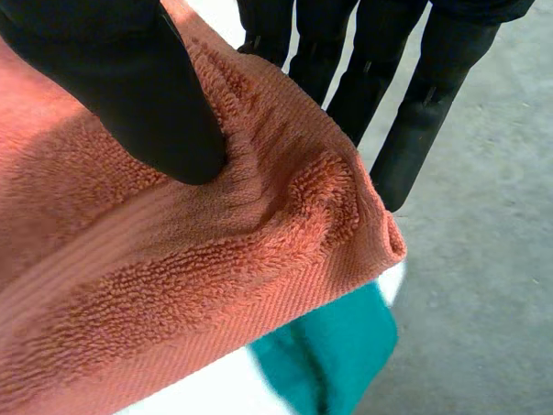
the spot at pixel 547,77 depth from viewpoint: 508 mm
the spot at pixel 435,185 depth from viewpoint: 640 mm
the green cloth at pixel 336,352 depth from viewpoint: 340 mm
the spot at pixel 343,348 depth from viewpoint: 356 mm
